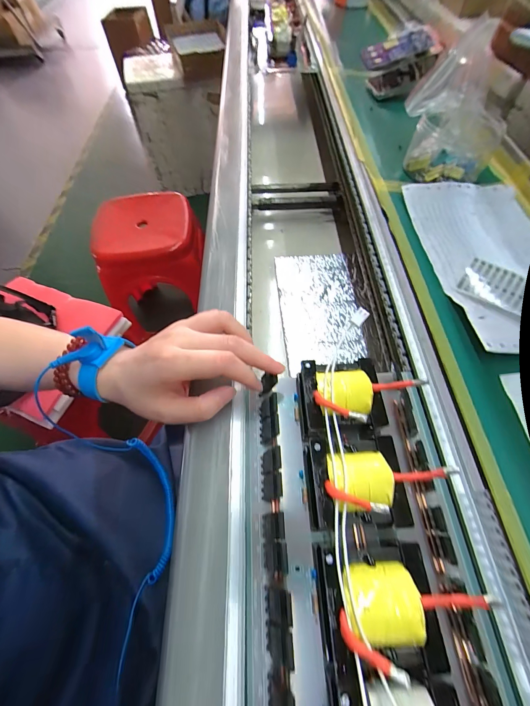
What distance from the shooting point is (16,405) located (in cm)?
53.2

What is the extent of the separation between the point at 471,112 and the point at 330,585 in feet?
1.697

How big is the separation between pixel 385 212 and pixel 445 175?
4.55 inches

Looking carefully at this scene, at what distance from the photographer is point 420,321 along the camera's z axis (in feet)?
0.912

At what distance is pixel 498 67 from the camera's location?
0.546 m

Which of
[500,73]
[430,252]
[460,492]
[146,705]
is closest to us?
[460,492]

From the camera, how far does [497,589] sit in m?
0.185

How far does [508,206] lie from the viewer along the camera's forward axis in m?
0.356

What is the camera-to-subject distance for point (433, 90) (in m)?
0.358

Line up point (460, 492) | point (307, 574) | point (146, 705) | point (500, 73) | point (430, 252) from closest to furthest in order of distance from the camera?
point (307, 574) → point (460, 492) → point (146, 705) → point (430, 252) → point (500, 73)

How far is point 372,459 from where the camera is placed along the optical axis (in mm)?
191

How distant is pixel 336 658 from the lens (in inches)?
5.75

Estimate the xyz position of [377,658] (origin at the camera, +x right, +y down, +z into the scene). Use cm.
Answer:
(5.1, 13.9, 13.5)

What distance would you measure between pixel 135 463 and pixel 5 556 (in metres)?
0.134

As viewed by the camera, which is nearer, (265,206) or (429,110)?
(429,110)

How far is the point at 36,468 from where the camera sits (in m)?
0.338

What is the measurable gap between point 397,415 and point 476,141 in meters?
0.372

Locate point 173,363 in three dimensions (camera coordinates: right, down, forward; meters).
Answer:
(-0.060, 0.007, 0.194)

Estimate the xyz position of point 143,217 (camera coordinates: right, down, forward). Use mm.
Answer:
(-346, -386, 845)

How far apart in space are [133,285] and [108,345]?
2.255 feet

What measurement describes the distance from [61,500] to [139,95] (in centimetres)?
158.6

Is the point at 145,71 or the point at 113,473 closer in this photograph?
the point at 113,473

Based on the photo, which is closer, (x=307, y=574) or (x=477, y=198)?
(x=307, y=574)
